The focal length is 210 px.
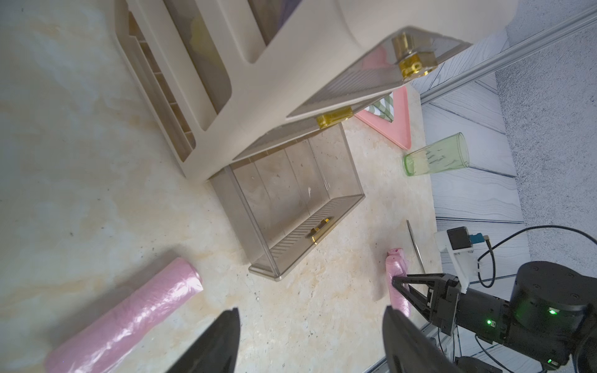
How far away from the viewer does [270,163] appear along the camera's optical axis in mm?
295

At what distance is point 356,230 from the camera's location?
15.96 inches

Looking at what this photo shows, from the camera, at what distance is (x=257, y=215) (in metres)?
0.272

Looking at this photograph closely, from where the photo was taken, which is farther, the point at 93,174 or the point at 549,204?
the point at 549,204

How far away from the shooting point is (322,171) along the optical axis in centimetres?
35.3

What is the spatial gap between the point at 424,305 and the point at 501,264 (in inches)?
19.67

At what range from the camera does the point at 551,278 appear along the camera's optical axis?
22.6cm

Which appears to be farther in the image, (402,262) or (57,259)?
(402,262)

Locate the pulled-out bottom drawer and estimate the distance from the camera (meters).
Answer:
(300, 235), 0.271 meters

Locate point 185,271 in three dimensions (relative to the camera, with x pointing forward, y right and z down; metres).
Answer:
(0.188, -0.108, 0.062)

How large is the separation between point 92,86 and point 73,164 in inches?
2.67

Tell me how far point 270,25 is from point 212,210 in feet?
0.609

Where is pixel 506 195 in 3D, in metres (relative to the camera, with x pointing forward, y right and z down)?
(0.627, 0.603, -0.007)

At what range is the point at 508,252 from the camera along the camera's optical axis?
61.8 centimetres

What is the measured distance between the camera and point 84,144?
17.6 cm

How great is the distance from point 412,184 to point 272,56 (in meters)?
0.623

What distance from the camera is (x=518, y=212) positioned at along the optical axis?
606 millimetres

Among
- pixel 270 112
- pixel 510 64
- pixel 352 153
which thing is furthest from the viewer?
pixel 510 64
